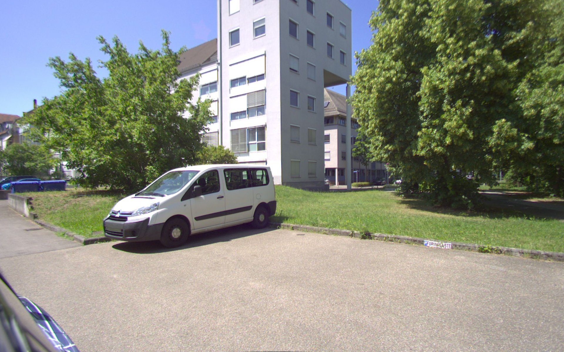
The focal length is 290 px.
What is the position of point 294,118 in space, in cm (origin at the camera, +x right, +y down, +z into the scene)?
(153, -487, 2623)

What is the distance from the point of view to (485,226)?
6.63 metres

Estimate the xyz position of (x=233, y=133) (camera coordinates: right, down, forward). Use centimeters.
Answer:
(-457, -426, 3056)

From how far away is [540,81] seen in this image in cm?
878

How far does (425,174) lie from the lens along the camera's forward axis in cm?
1167

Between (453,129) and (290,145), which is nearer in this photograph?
(453,129)

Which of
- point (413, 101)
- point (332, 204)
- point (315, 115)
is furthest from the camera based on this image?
point (315, 115)

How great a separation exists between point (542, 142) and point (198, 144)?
13643 mm

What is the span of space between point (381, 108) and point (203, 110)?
320 inches

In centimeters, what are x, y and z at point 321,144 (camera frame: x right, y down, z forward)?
(435, -298, 2930)

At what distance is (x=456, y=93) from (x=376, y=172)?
5587 cm

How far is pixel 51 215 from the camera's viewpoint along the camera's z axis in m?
10.0

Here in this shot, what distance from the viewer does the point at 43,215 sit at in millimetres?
10304

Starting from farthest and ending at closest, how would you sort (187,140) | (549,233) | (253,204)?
(187,140) → (253,204) → (549,233)

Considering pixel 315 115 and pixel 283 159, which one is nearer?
pixel 283 159

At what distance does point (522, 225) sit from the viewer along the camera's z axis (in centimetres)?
688

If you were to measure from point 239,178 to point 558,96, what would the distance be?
30.9ft

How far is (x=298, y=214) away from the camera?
9.10m

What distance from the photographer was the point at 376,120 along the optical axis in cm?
1237

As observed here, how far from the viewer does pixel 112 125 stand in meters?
13.6

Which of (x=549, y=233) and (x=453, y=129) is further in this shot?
(x=453, y=129)

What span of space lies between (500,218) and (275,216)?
245 inches

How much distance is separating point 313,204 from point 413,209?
4.13 m
